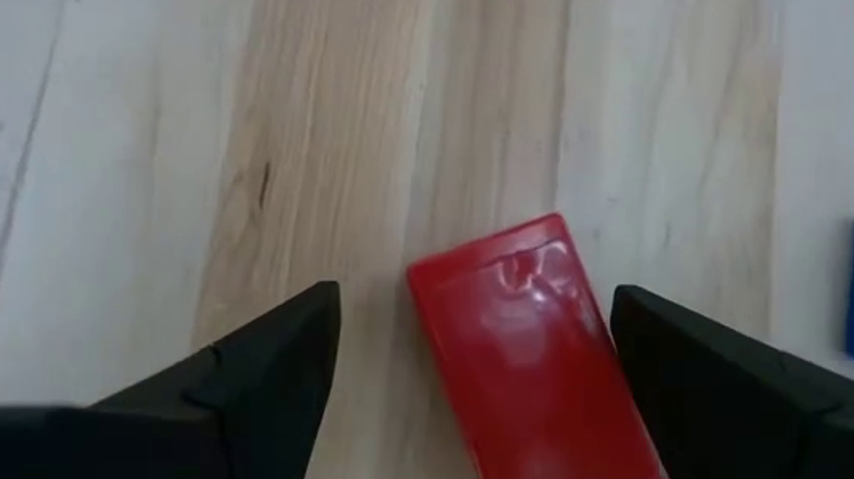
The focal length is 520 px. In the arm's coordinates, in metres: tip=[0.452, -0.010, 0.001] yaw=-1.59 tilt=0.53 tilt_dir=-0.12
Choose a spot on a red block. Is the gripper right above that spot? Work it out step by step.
Red block: pixel (533, 356)
Where the gripper would land: (481, 304)
Offset right in the picture ≈ 0.009 m
Offset up in the picture ≈ -0.010 m
Picture right, in the arm's axes = (cos(yaw), sin(yaw)) = (cos(-1.59), sin(-1.59)) = (-0.019, -1.000)
Picture up, in the arm's axes = (-sin(yaw), cos(yaw)) = (1.000, -0.019)
Move = offset right × picture right + offset up × picture up = 0.009 × (-0.019, -1.000) + (-0.010) × (1.000, -0.019) = (-0.010, -0.009) m
Target = tip + move = (0.452, -0.010) + (-0.010, -0.009) = (0.442, -0.019) m
Distance to move = √((-0.010)² + (-0.009)²) = 0.013 m
Lined up (within 0.02 m)? 0.013 < 0.02, so yes
